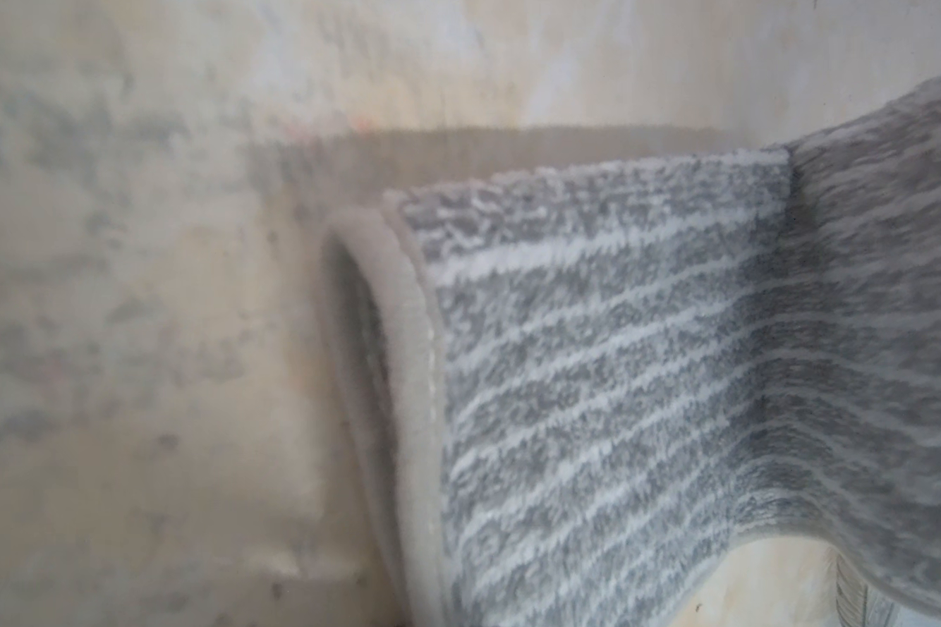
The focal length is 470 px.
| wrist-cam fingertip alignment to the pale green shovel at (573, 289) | no pale green shovel in view |
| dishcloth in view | yep |
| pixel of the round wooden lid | not visible |
